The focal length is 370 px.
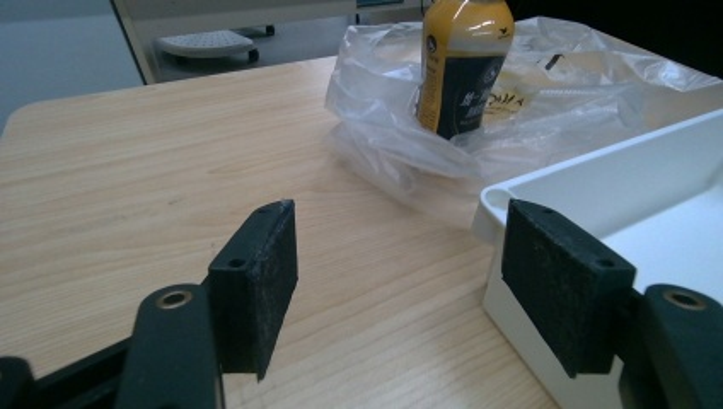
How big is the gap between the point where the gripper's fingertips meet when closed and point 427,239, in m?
0.158

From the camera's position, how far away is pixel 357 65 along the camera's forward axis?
247mm

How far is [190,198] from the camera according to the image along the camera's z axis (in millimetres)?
286

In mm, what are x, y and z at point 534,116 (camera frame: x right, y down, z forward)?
(105, -54, 224)

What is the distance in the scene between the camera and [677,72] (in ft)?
1.032

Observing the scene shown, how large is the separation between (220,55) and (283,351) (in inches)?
70.57

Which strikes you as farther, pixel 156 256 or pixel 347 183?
pixel 347 183

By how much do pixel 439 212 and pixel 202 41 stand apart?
176.5 cm

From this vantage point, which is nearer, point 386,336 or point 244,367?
point 244,367

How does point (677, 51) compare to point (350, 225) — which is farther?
point (677, 51)

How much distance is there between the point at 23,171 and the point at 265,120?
0.203 metres

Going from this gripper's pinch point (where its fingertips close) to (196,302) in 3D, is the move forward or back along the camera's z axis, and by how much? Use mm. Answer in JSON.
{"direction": "back", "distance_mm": 49}

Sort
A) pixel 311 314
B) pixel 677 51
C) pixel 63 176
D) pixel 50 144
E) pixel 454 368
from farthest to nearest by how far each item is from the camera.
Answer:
1. pixel 677 51
2. pixel 50 144
3. pixel 63 176
4. pixel 311 314
5. pixel 454 368

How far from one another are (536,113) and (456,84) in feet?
0.175

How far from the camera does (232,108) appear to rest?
1.254 ft

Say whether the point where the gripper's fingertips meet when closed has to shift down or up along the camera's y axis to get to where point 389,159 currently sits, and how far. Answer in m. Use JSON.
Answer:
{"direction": "up", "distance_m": 0.038}

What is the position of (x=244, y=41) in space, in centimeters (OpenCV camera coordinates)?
(-55.0, -76.5, 172.6)

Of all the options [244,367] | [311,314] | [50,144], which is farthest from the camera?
[50,144]

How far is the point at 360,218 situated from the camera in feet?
0.914

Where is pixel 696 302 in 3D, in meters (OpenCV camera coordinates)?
(0.055, 0.016, 0.061)

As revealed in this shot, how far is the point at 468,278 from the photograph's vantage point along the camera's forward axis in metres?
0.243

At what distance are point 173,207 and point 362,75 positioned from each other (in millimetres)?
171

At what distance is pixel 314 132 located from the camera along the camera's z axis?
35.8 centimetres

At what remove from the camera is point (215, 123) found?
14.20 inches

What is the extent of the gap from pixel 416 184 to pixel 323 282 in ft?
0.316

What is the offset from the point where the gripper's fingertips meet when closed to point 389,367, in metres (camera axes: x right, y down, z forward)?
(0.005, 0.081, 0.087)

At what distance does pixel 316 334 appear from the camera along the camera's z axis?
0.212 metres
